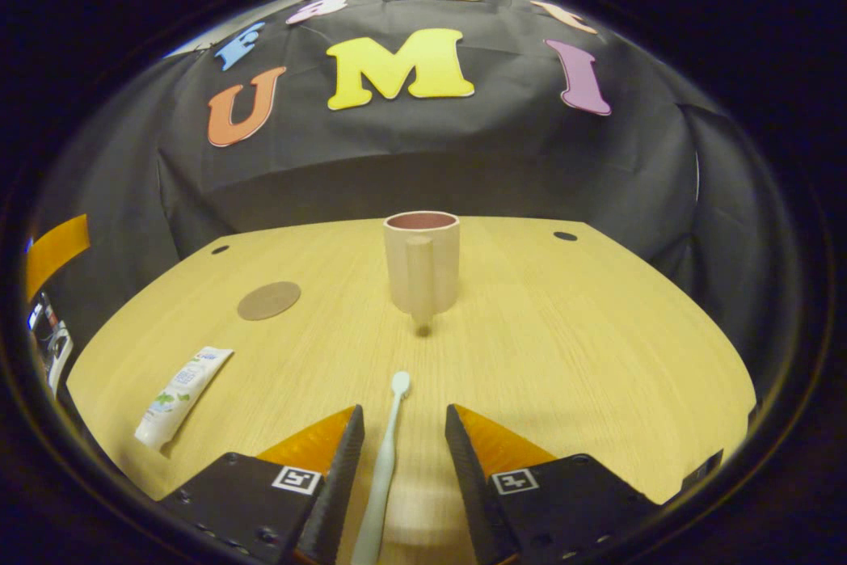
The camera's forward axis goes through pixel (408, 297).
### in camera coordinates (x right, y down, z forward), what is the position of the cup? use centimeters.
[1.2, -6.3, 20.8]

